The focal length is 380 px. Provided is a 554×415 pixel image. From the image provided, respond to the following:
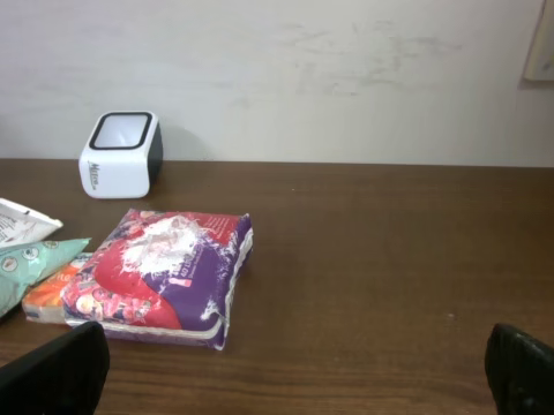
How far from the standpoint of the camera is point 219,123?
1.970 ft

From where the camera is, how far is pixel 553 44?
0.492 meters

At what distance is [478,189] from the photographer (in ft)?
1.752

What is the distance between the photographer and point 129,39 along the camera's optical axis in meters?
0.545

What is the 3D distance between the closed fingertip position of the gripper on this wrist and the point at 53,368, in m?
0.052

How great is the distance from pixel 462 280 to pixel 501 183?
26.4cm

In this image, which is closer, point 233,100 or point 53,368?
point 53,368

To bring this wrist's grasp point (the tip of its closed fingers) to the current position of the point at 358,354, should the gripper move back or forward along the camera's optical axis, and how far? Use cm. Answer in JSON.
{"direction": "forward", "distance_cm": 19.7}

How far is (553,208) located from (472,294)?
0.246 metres

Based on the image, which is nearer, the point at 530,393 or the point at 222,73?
the point at 530,393

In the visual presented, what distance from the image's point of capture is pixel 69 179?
0.582m

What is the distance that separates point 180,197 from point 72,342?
17.79 inches

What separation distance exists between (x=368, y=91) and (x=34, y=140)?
55.4cm

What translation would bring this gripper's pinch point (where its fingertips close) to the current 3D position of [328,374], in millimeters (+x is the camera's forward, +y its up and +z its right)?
(183, -90, 35)

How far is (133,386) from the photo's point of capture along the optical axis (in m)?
0.272

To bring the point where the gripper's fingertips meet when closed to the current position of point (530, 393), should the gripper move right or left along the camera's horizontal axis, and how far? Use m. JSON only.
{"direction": "right", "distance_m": 0.049}

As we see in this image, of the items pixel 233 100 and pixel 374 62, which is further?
pixel 233 100

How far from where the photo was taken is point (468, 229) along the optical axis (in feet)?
1.456

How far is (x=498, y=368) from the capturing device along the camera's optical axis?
8.7 cm

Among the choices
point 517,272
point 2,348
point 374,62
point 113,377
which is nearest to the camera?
point 113,377

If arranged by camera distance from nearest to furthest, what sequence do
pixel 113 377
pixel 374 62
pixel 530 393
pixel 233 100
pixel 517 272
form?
pixel 530 393 < pixel 113 377 < pixel 517 272 < pixel 374 62 < pixel 233 100

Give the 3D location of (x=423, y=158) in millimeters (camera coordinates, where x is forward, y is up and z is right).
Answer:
(605, 81, 240)

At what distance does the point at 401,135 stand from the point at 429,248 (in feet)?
0.786

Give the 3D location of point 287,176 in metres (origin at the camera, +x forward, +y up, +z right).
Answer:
(0.577, 0.047, 0.018)

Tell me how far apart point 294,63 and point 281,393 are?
1.449 feet

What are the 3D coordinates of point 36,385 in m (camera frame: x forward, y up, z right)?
(0.073, -0.034, -0.046)

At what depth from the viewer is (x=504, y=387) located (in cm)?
8.4
